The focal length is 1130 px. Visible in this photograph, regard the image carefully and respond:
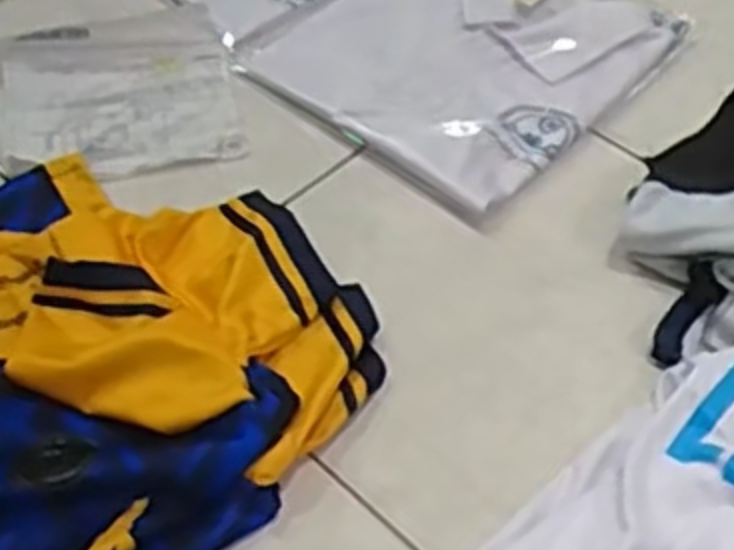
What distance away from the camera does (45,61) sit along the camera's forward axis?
941 millimetres

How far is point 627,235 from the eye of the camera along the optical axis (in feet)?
2.828

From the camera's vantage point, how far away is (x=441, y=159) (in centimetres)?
91.6

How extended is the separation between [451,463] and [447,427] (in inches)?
1.06

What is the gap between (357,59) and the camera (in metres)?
0.969

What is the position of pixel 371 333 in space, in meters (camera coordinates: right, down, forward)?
(0.002, 0.042, 0.816)

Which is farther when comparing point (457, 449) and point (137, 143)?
point (137, 143)

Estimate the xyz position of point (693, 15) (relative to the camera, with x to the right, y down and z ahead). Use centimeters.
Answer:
(29.9, -24.0, 106.3)

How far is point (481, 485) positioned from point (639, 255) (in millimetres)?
219

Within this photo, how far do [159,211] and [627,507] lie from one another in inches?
15.89

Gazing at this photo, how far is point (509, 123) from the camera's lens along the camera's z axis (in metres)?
0.949

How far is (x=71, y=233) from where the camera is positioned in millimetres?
810

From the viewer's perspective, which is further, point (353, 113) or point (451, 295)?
point (353, 113)

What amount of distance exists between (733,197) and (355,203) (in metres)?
0.285

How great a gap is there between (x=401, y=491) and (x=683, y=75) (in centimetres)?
47.4

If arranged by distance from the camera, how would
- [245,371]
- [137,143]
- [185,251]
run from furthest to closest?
1. [137,143]
2. [185,251]
3. [245,371]

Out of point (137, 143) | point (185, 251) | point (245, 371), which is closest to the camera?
point (245, 371)

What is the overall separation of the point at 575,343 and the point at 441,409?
115mm

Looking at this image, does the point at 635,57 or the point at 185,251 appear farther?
the point at 635,57

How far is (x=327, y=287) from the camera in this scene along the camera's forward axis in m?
0.825

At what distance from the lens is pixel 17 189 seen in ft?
2.762

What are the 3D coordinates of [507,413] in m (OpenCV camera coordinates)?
(0.096, 0.095, 0.792)

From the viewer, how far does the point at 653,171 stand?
900 millimetres
